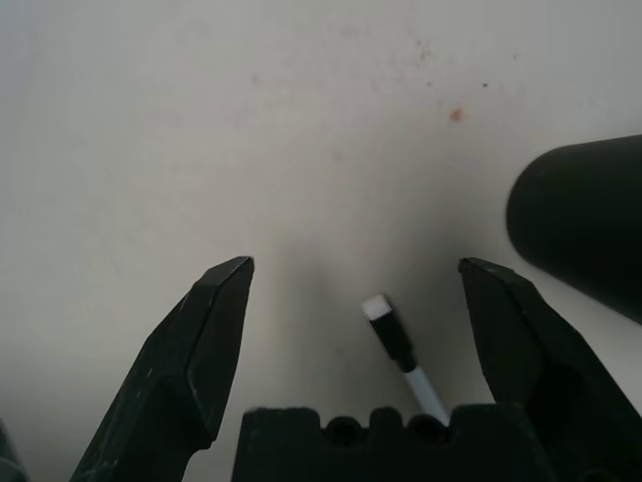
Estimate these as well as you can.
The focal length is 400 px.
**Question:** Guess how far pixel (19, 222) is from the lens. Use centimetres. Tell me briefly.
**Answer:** The range from the camera to pixel (19, 222) is 17.4 centimetres.

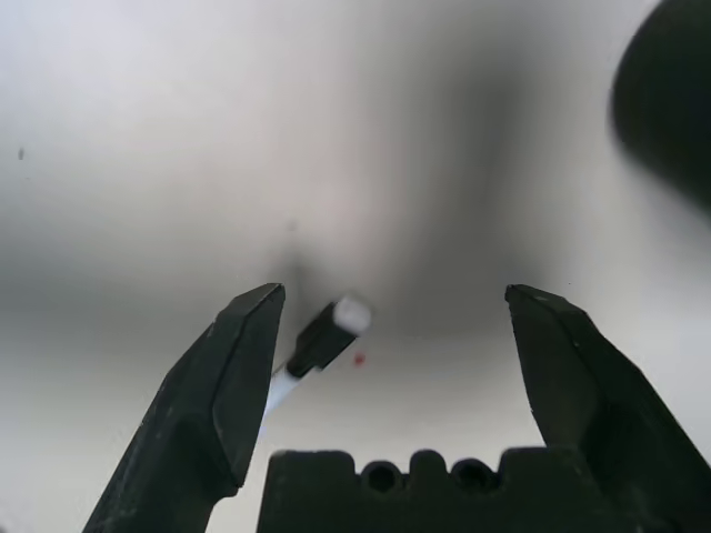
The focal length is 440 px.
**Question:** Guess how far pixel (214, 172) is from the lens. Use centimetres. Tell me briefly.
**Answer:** The range from the camera to pixel (214, 172) is 12.0 centimetres.

